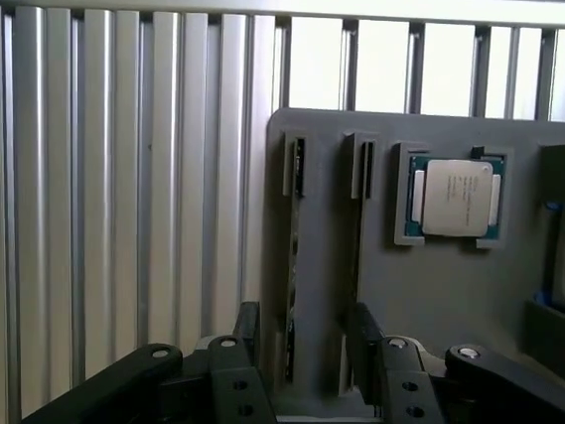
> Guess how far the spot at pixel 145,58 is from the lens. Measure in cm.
23.2 cm
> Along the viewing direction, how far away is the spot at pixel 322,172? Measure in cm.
23.1 cm
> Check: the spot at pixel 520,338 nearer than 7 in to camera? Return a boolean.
false
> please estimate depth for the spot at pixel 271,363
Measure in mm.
241 mm
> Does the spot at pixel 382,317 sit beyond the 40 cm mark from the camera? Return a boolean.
false
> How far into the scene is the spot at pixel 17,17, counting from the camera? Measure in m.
0.223 m
